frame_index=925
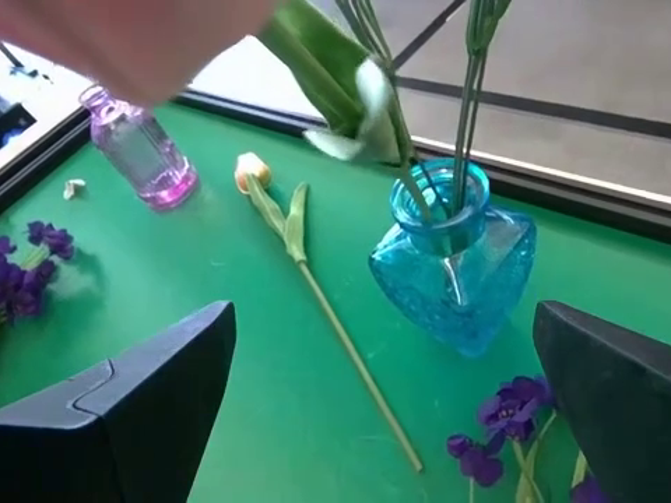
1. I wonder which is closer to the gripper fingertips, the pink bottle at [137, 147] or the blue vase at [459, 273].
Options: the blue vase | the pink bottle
the blue vase
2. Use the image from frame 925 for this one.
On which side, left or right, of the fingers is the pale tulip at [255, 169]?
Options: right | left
left
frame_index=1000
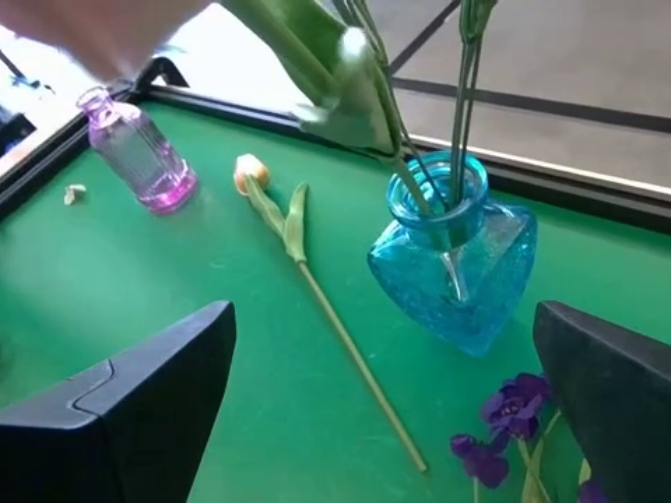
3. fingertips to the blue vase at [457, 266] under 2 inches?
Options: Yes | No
No
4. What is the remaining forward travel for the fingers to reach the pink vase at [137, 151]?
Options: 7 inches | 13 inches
13 inches
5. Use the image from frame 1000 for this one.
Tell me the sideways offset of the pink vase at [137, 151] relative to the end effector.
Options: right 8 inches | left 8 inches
left 8 inches
